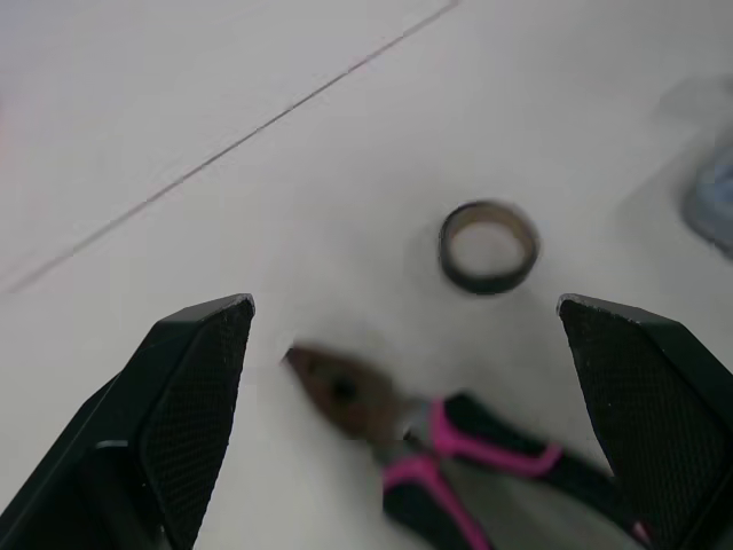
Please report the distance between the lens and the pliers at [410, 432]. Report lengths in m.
Roughly 0.150 m.
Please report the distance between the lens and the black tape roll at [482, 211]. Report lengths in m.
Roughly 0.201 m.
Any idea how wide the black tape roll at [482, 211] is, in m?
About 0.042 m.
